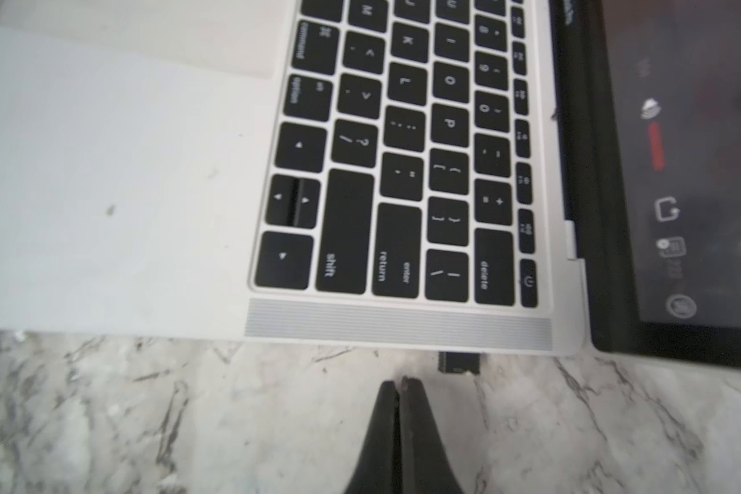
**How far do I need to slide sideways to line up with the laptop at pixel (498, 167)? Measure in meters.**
It comes to 0.040 meters to the right.

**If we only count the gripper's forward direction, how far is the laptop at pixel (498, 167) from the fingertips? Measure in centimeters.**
Roughly 5.0 centimeters.

